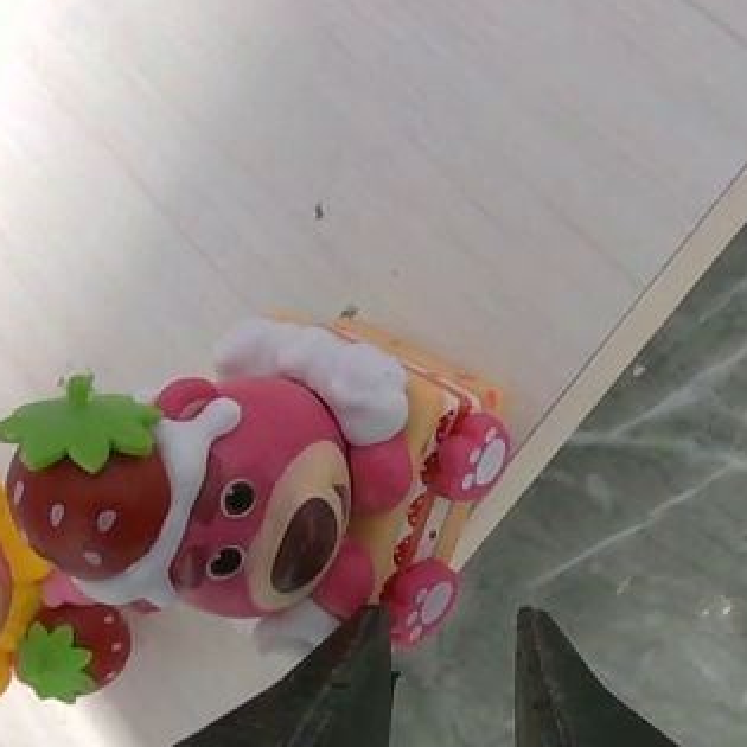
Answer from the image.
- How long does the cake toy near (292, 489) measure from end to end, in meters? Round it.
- 0.07 meters
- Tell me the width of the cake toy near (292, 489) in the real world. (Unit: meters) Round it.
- 0.05 meters
